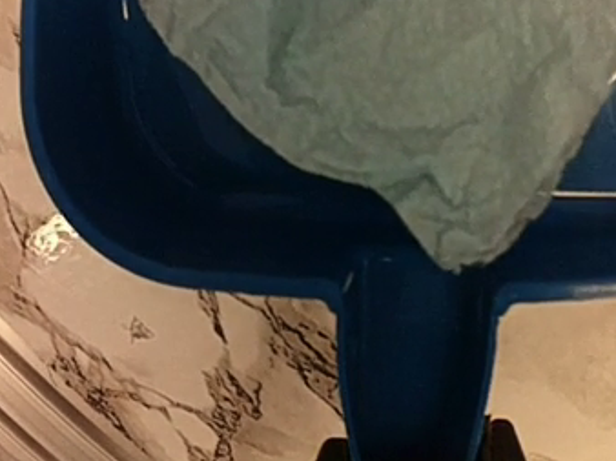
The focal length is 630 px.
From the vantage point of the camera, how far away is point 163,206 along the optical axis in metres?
0.10

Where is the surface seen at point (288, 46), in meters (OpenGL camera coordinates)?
(-0.003, 0.023, -0.075)

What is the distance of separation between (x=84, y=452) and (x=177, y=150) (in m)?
0.12

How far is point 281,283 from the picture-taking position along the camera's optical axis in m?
0.08

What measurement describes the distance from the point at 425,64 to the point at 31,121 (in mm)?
55

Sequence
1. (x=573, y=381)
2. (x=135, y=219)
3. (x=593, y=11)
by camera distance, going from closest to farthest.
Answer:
(x=593, y=11) < (x=135, y=219) < (x=573, y=381)

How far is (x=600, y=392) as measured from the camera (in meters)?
0.14

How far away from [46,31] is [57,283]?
0.265 ft

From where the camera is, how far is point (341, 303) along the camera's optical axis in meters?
0.08

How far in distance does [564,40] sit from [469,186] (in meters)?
0.02

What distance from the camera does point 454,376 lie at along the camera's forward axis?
0.08 metres

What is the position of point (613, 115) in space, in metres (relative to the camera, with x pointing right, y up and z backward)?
(0.051, 0.018, -0.095)

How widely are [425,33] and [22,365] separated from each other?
15.2 centimetres

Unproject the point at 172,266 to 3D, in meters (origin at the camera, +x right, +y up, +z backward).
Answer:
(-0.018, -0.005, -0.083)

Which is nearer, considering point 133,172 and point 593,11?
point 593,11

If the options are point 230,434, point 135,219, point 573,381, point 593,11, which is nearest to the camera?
point 593,11

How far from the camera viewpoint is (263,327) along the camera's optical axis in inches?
5.72

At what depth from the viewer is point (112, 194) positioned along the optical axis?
93 millimetres

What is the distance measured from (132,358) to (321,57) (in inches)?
4.31

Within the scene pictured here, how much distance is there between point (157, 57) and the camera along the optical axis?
103mm

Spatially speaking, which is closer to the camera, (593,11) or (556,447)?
(593,11)

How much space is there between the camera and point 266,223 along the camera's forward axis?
3.87 inches

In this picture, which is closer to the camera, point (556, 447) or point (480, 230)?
point (480, 230)
